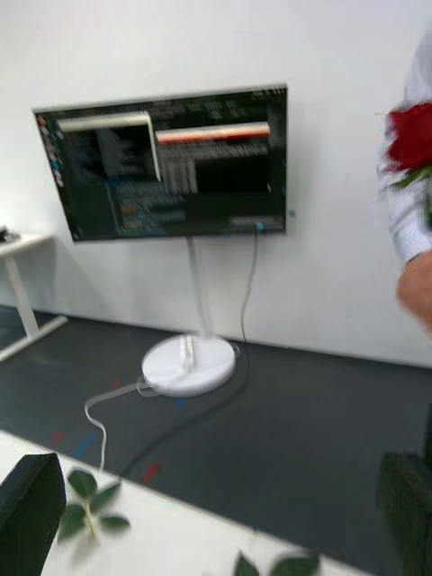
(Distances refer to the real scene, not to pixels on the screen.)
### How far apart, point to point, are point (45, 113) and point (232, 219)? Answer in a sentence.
The actual distance between point (45, 113) and point (232, 219) is close to 0.94 metres.

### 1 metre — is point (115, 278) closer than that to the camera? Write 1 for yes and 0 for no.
0

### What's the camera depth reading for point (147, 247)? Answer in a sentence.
In camera coordinates, point (147, 247) has a depth of 2.21 metres.

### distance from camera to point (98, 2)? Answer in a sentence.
Along the camera's viewing axis, point (98, 2) is 1.64 metres out.

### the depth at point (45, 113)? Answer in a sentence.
The z-distance from the camera to point (45, 113) is 1.50 metres.

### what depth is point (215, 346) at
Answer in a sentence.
The distance from the camera to point (215, 346) is 2.15 metres.

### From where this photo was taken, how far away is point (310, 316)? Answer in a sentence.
Measured from the camera, point (310, 316) is 1.96 metres away.

